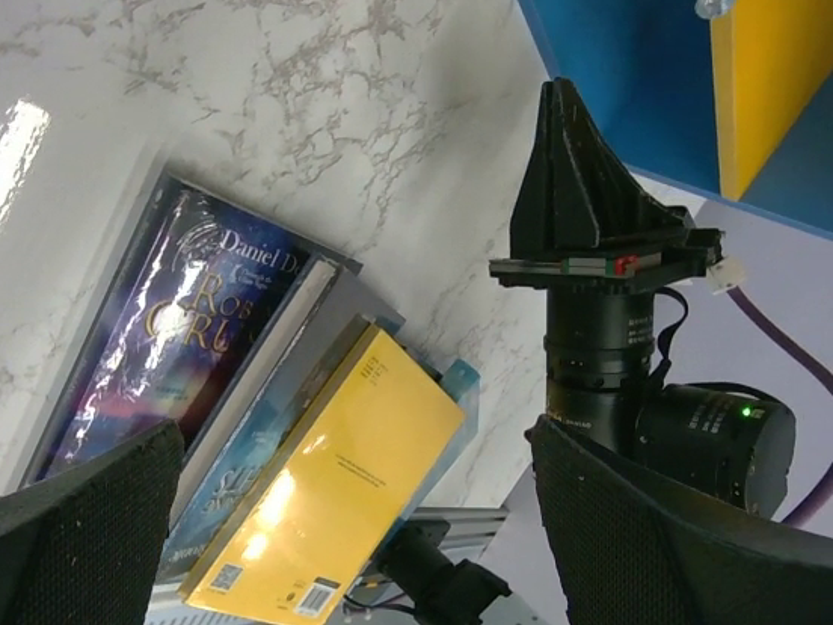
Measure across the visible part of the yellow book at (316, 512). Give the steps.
Real span ≈ 21.6 cm
Opposite edges: (242, 617), (421, 368)
Span in the image = √((421 - 242)² + (617 - 368)²) = 307 px
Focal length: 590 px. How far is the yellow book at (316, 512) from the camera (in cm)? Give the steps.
Distance from the camera = focal length × real span / span in the image = 590 × 21.6 / 307 = 41.5 cm
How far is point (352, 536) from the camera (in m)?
0.455
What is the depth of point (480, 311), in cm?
56.6
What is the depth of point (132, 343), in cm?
30.6
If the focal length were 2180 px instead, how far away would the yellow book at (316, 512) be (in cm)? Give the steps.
Distance from the camera = focal length × real span / span in the image = 2180 × 21.6 / 307 = 153.4 cm
